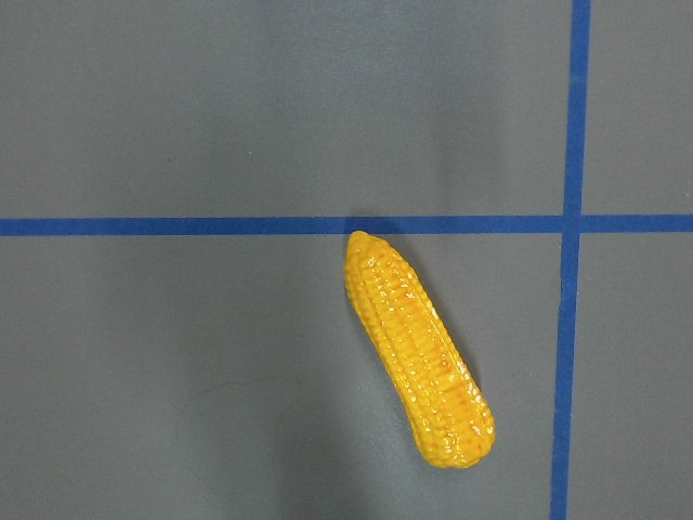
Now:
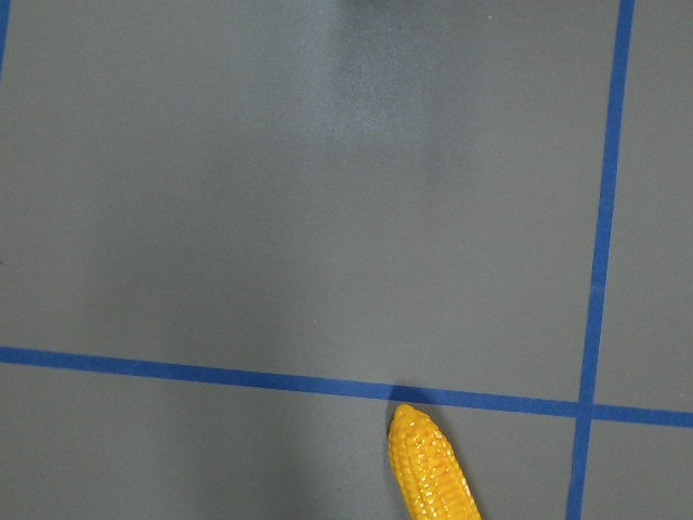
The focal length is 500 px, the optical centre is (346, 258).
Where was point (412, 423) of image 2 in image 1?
[365, 247]
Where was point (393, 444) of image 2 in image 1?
[347, 272]
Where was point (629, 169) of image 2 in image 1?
out of view
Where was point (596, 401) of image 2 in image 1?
[583, 211]
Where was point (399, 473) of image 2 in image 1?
[355, 302]
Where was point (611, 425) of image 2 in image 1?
[603, 237]
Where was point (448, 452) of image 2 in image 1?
[409, 274]
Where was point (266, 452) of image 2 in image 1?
[219, 302]
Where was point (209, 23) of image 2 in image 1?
out of view
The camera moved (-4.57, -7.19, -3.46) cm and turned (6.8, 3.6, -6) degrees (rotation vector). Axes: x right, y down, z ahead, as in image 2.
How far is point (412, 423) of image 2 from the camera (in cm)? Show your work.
Match in image 1: (365, 247)
Lens distortion: small
With the camera's turn undone = (365, 247) rotated by (-6.8, -3.6, 6) degrees = (332, 307)
Disparity in y = 307 - 423 = -116 px
Pixels from centre = 307 - 258 = 49 px
Depth = (focal length · move down - pixels from centre · move ahead) / disparity = (500 · (-7.19) - 49 · (-3.46)) / (-116) = (-3595 - (-169.54)) / (-116) = -3425.46 / (-116) = 29.5 cm
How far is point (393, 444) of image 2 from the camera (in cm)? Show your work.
Match in image 1: (347, 272)
Lens distortion: small
With the camera's turn undone = (347, 272) rotated by (-6.8, -3.6, 6) degrees = (311, 330)
Disparity in y = 330 - 444 = -114 px
Pixels from centre = 330 - 258 = 72 px
Depth = (focal length · move down - pixels from centre · move ahead) / disparity = (500 · (-7.19) - 72 · (-3.46)) / (-114) = (-3595 - (-249.12)) / (-114) = -3345.88 / (-114) = 29.3 cm
